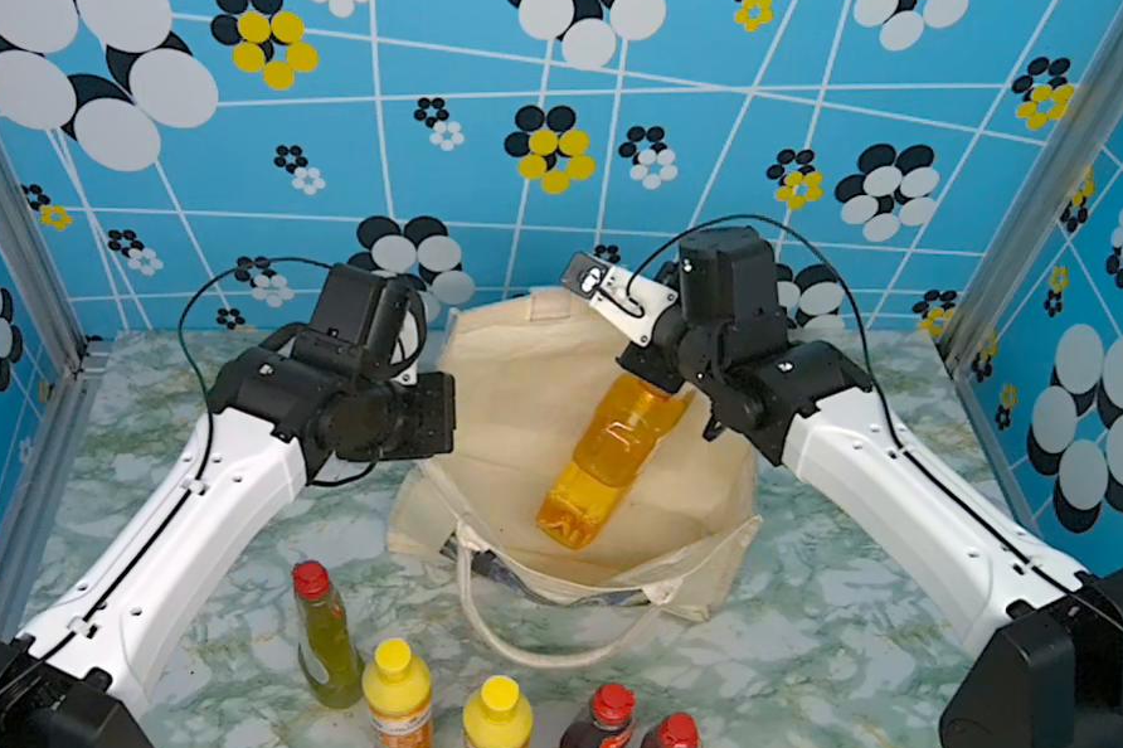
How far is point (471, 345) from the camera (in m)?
0.889
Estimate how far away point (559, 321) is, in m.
0.880
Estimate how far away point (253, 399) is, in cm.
56.5
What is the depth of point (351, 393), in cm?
60.3
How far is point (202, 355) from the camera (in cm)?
122.0
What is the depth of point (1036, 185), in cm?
105.0
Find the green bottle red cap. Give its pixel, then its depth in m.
(331, 664), 0.819 m
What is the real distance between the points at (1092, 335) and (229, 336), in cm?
103.0
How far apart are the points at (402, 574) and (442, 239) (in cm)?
42.0
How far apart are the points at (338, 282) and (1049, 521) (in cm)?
92.0
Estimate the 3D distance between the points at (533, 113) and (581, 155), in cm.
7.9
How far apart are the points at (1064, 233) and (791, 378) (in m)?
0.668
